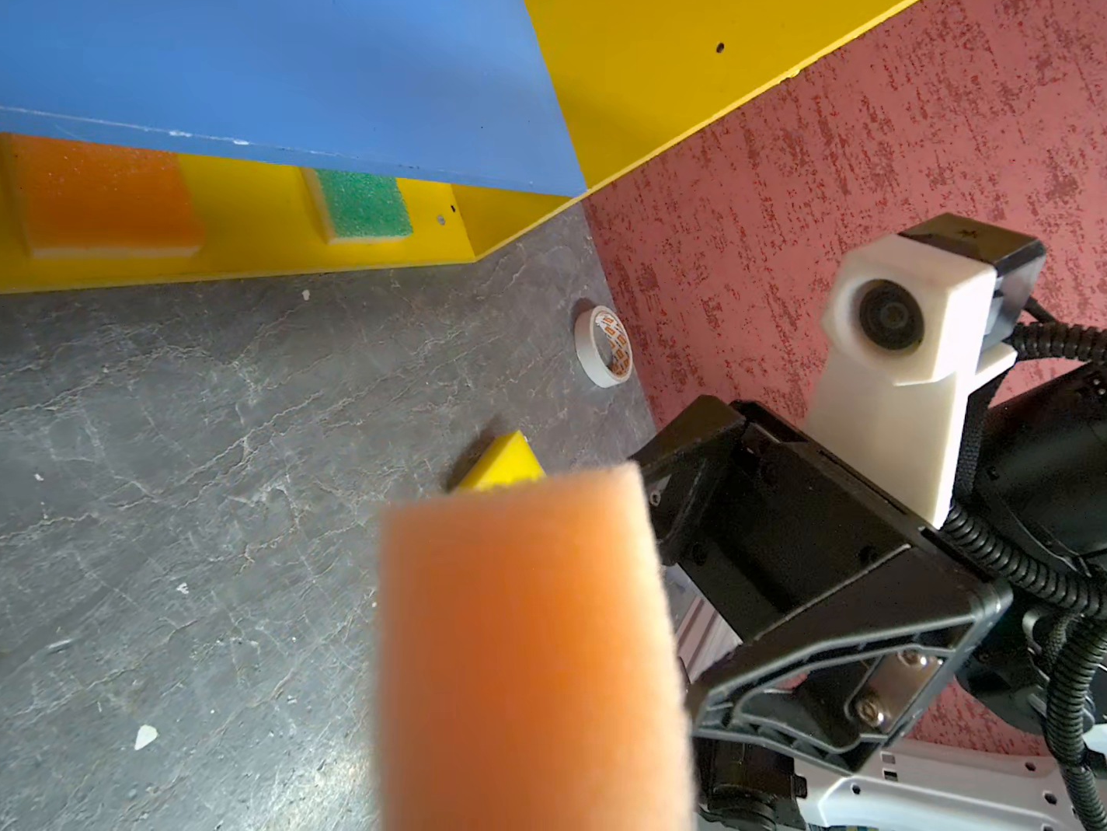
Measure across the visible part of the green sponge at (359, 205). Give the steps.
True size ≈ 6.8 cm
Edges: (315, 205), (405, 205)
Size in pixels = 405 − 315 = 90 px
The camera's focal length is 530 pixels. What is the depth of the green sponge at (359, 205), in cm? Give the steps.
Distance from the camera = focal length × true size / size in pixels = 530 × 6.8 / 90 = 40.0 cm
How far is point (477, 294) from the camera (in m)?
0.511
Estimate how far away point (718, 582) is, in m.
0.201
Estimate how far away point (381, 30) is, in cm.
28.2
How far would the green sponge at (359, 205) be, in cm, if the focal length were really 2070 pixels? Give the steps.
Distance from the camera = focal length × true size / size in pixels = 2070 × 6.8 / 90 = 156.4 cm
